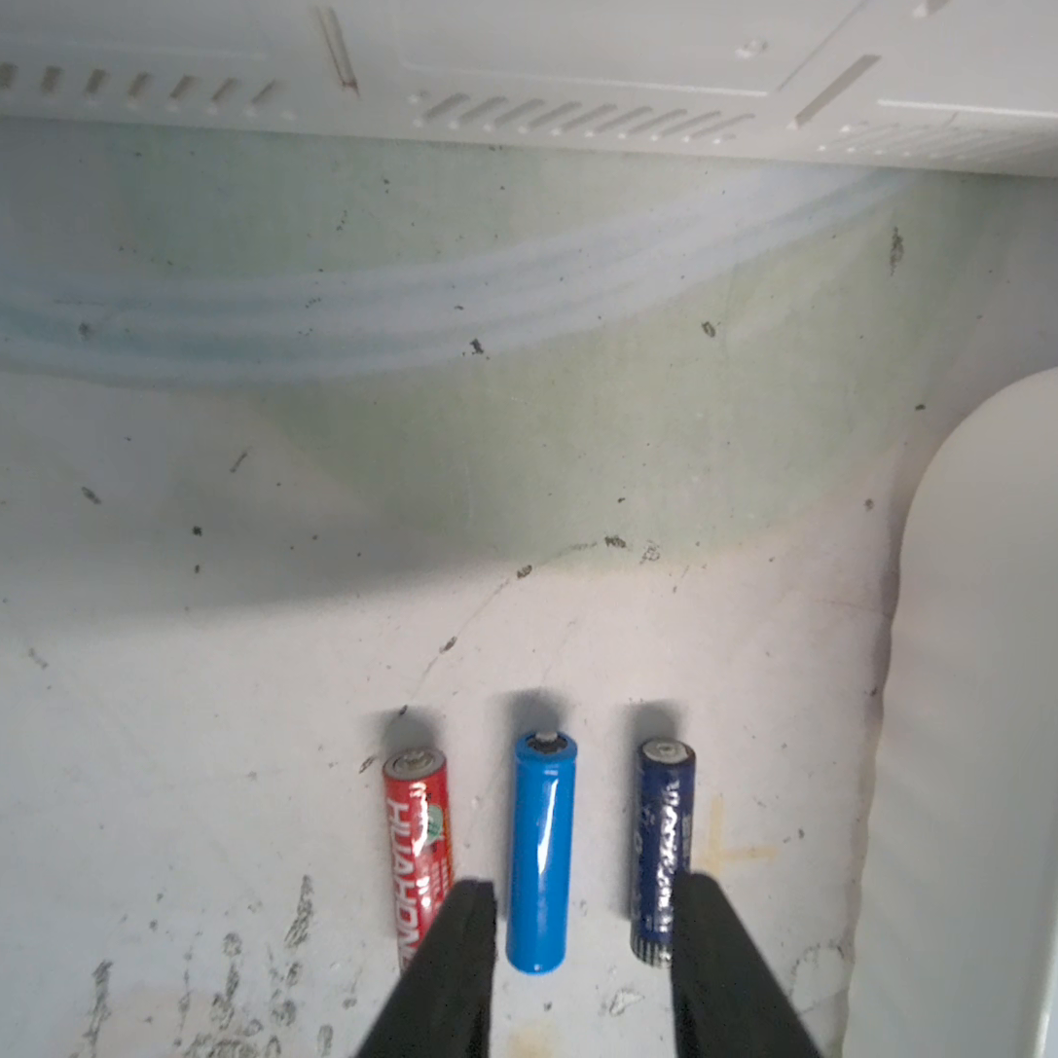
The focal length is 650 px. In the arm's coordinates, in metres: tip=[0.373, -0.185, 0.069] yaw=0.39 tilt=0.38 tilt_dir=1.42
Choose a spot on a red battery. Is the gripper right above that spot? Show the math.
Red battery: at (418, 768)
Where the gripper would land: (536, 708)
Error right in the image: about -0.026 m
Error up in the image: about -0.006 m
Image right, in the arm's axes = (cos(yaw), sin(yaw)) = (cos(0.39), sin(0.39)) = (0.925, 0.380)
Image up, in the arm's axes = (-sin(yaw), cos(yaw)) = (-0.380, 0.925)
Move = error right * image right + error up * image up = -0.026 * (0.925, 0.380) + (-0.006) * (-0.380, 0.925) = (-0.022, -0.015) m
Goal = tip + move = (0.373, -0.185) + (-0.022, -0.015) = (0.351, -0.200) m
Distance to move = sqrt((-0.022)^2 + (-0.015)^2) = 0.027 m
Lined up (within 0.02 m)? 0.027 >= 0.02, so no
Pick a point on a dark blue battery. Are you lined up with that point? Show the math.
Dark blue battery: at (664, 817)
Where the gripper would land: (536, 708)
Error right in the image: about 0.027 m
Error up in the image: about -0.021 m
Image right, in the arm's axes = (cos(yaw), sin(yaw)) = (cos(0.39), sin(0.39)) = (0.925, 0.380)
Image up, in the arm's axes = (-sin(yaw), cos(yaw)) = (-0.380, 0.925)
Move = error right * image right + error up * image up = 0.027 * (0.925, 0.380) + (-0.021) * (-0.380, 0.925) = (0.033, -0.009) m
Goal = tip + move = (0.373, -0.185) + (0.033, -0.009) = (0.406, -0.194) m
Distance to move = sqrt(0.033^2 + (-0.009)^2) = 0.034 m
Lined up (within 0.02 m)? 0.034 >= 0.02, so no
